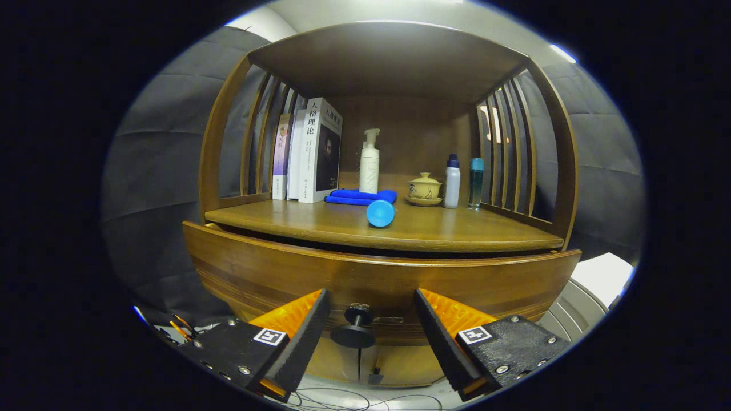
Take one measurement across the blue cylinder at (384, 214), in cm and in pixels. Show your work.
Actual span ≈ 3.2 cm
Edges: (367, 209), (394, 218)
Span in the image = sqrt((394 - 367)^2 + (218 - 209)^2) = 28 px
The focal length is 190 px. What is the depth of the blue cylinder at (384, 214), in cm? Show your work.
Distance from the camera = focal length * actual span / span in the image = 190 * 3.2 / 28 = 21.7 cm
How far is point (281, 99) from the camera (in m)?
0.345
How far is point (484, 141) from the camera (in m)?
0.430
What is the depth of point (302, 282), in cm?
14.1
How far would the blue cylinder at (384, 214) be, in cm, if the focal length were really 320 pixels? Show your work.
Distance from the camera = focal length * actual span / span in the image = 320 * 3.2 / 28 = 36.6 cm
